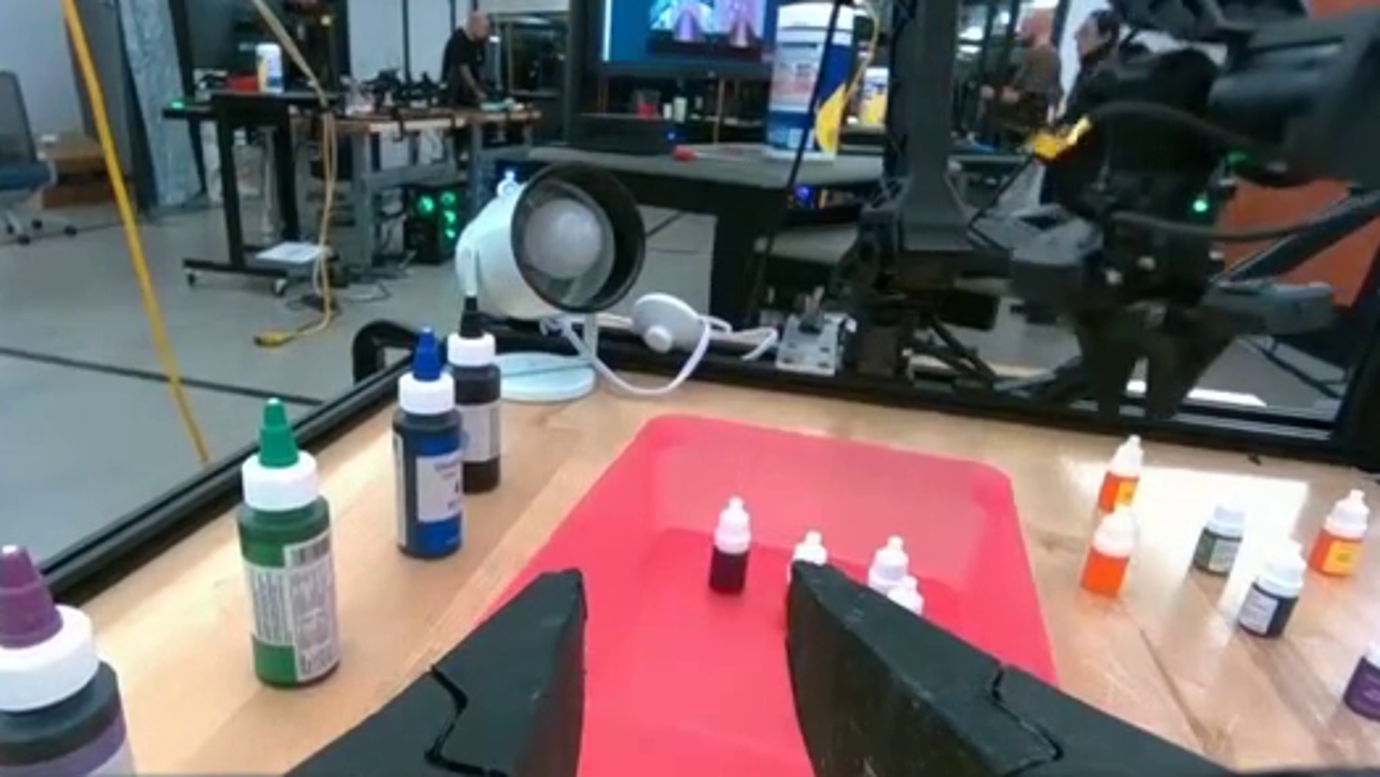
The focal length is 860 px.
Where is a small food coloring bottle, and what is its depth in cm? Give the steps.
Position in the image: (1339, 543)
Opposite edges: (1329, 576), (1353, 490)
Size in pixels = sqrt((1353 - 1329)**2 + (576 - 490)**2) = 89 px
True size ~ 5.1 cm
Distance = focal length * true size / size in pixels = 860 * 5.1 / 89 = 49.3 cm
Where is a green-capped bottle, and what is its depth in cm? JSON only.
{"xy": [285, 507], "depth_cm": 31.9}
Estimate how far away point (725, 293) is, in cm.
112.4
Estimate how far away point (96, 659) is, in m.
0.234
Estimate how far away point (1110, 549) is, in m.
0.444
